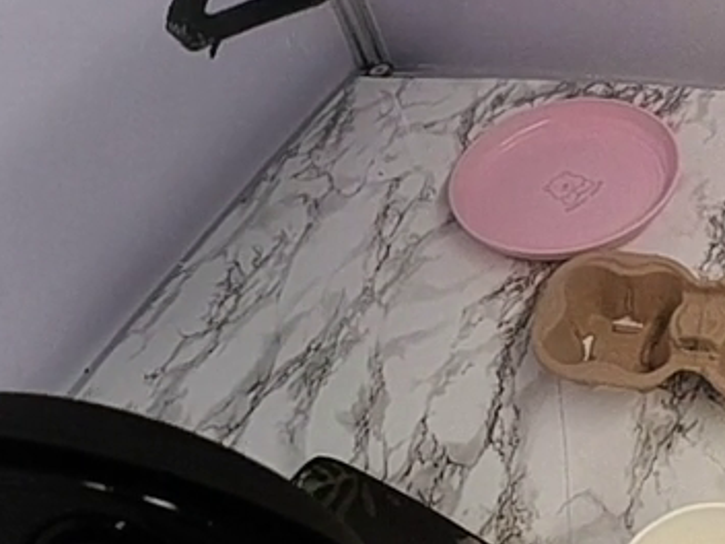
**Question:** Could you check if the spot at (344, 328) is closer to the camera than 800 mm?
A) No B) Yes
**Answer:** B

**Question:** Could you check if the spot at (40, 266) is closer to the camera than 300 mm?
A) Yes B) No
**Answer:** B

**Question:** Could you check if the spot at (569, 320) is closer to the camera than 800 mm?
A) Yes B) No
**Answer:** A

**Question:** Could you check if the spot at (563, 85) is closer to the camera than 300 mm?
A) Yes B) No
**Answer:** B

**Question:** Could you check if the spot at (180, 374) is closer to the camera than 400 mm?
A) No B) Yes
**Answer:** A

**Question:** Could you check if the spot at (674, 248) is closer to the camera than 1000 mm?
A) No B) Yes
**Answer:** B

